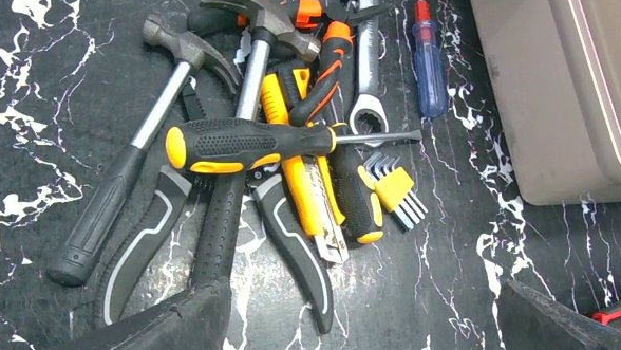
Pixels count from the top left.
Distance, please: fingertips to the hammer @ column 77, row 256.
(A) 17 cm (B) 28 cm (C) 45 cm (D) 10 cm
(A)

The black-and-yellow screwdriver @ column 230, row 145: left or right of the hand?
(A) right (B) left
(B)

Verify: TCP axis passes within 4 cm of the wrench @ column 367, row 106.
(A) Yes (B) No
(B)

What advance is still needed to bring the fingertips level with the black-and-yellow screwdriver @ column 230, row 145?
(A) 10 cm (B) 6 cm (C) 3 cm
(A)

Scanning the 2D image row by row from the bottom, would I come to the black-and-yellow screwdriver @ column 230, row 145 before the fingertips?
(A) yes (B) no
(B)

